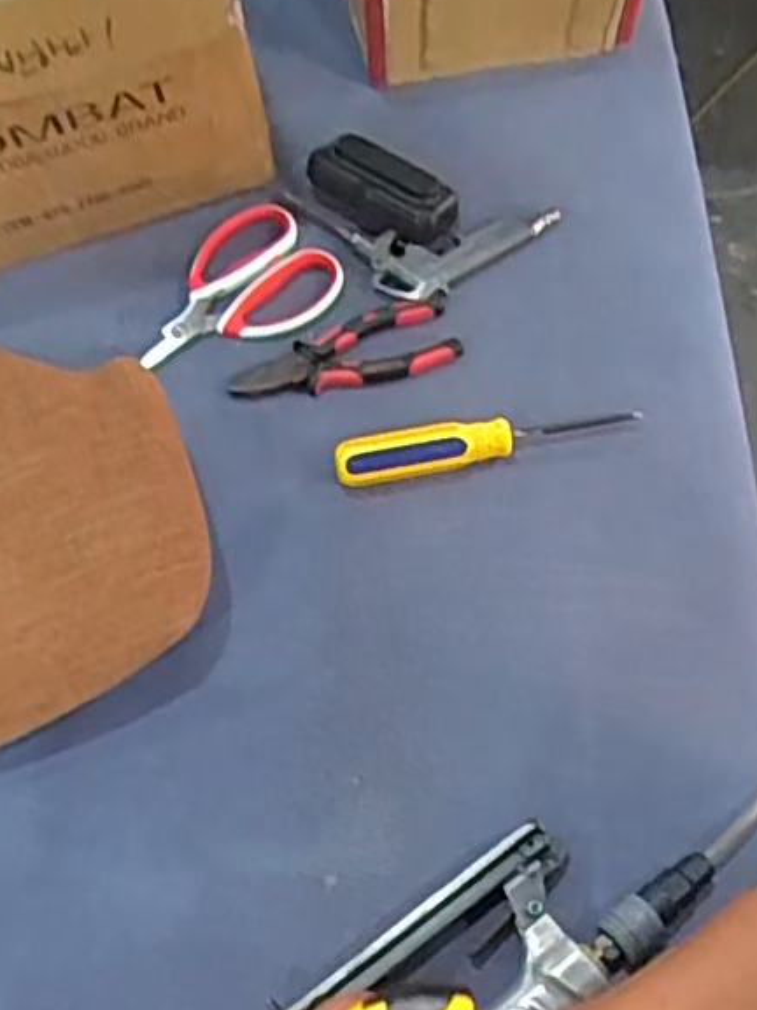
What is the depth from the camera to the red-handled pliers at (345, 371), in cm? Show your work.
Edge pixels: (228, 385), (442, 314)
Physical size across the line of sight ≈ 15.1 cm
Size in pixels = √((442 − 228)² + (385 − 314)²) = 225 px
Focal length ≈ 1010 px
Depth = focal length × physical size ÷ size in pixels = 1010 × 15.1 ÷ 225 = 67.8 cm
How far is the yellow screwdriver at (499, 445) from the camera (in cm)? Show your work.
Edge pixels: (335, 468), (642, 414)
Physical size across the line of sight ≈ 20.0 cm
Size in pixels = √((642 − 335)² + (468 − 414)²) = 312 px
Depth = focal length × physical size ÷ size in pixels = 1010 × 20.0 ÷ 312 = 64.7 cm
